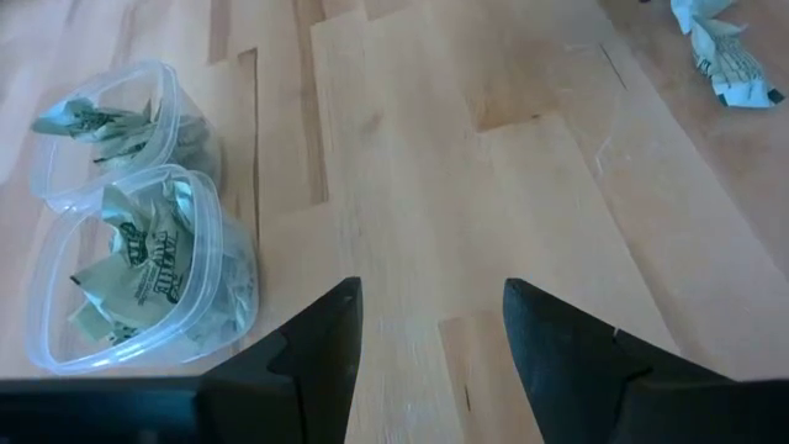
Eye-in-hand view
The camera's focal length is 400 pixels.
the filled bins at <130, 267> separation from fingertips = 5.4 in.
